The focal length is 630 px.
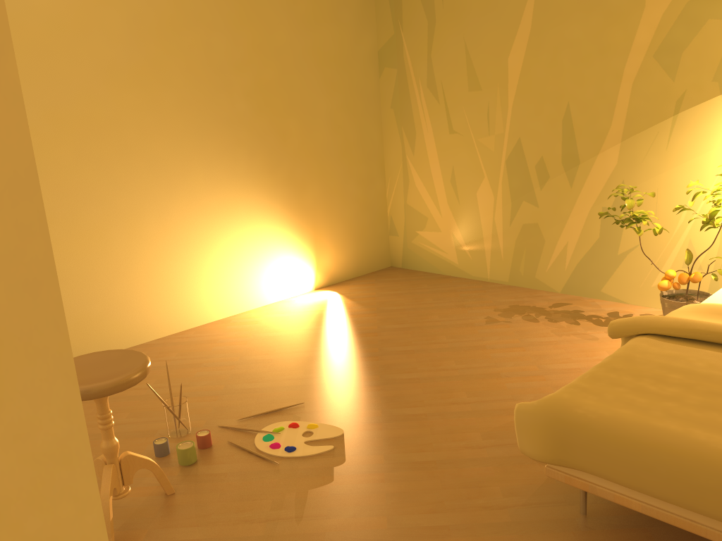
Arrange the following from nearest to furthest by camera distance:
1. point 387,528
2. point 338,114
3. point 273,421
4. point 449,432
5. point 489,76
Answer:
point 387,528
point 449,432
point 273,421
point 489,76
point 338,114

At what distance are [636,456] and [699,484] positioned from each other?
0.16m

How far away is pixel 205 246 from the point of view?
13.7 ft

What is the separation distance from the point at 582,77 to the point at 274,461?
3.00m

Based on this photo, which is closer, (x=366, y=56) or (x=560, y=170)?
(x=560, y=170)

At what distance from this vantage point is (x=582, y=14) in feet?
12.6

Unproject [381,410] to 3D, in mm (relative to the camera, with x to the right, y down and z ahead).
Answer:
(94, 632, 2824)

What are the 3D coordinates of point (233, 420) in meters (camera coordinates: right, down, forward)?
(-0.58, 0.68, 2.83)

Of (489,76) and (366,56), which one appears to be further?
(366,56)

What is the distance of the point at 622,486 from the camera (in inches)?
69.1

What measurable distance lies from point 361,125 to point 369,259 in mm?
1109

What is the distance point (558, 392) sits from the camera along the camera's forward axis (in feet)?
6.33

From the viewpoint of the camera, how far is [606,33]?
148 inches

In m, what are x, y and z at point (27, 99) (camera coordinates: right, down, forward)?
(-1.78, -0.91, 3.33)

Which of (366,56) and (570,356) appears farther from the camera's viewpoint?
(366,56)

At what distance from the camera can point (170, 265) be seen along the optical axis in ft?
13.2

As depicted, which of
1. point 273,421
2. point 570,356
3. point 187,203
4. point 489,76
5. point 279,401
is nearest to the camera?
point 273,421

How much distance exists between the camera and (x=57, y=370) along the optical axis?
235mm

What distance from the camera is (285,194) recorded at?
4600 millimetres

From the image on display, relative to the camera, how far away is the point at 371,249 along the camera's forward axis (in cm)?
531

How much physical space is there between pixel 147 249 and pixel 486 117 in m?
2.50

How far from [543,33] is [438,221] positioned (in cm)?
160

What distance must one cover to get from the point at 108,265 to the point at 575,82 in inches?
122
